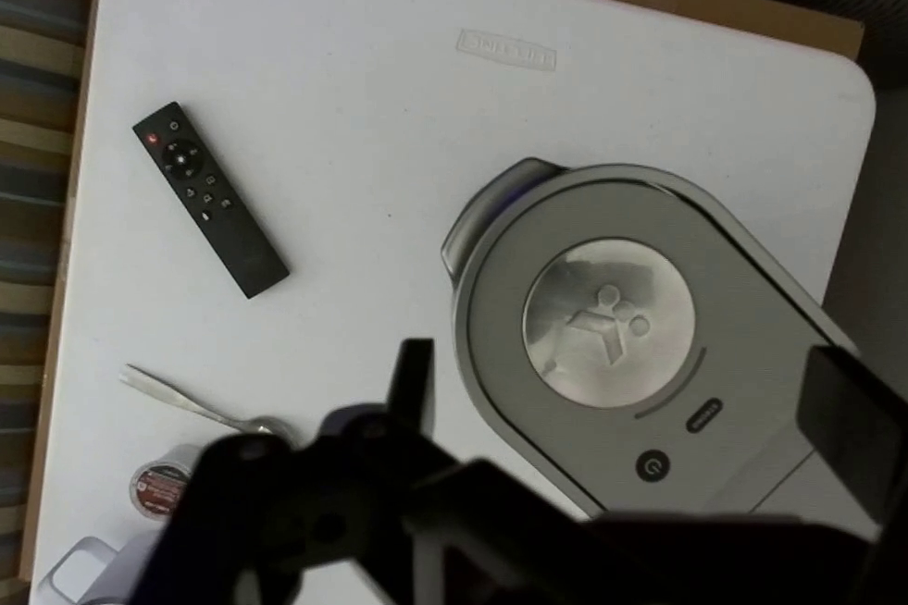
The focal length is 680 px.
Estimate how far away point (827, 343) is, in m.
0.24
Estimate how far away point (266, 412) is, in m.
0.57
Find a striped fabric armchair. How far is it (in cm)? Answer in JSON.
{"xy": [2, 6], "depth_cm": 53.4}
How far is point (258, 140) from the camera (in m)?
0.52
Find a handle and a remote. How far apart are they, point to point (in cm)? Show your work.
Handle: at (93, 546), depth ≈ 57.1 cm
Remote: at (183, 157), depth ≈ 50.6 cm
Difference in the image plane ≈ 33.2 cm
Depth difference = 57.1 - 50.6 = 6.5 cm
Total distance = √(difference in the image plane² + depth difference²) = √(33.2² + 6.5²) = 33.8 cm
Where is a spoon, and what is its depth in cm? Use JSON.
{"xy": [138, 379], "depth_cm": 54.9}
